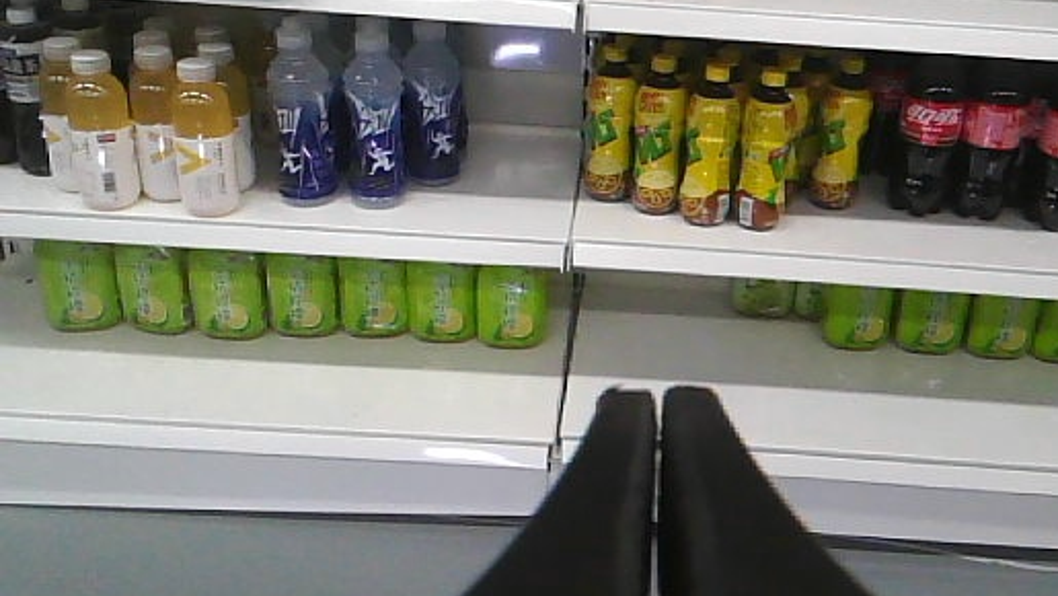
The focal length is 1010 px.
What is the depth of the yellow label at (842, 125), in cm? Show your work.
True span: about 12.9 cm
Edges: (829, 184), (850, 92)
Span in pixels = sqrt((850 - 829)^2 + (184 - 92)^2) = 94 px
Depth = focal length * true span / span in pixels = 1010 * 12.9 / 94 = 138.6 cm
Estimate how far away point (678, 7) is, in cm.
111.2
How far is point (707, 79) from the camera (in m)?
1.229
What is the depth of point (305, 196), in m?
1.269
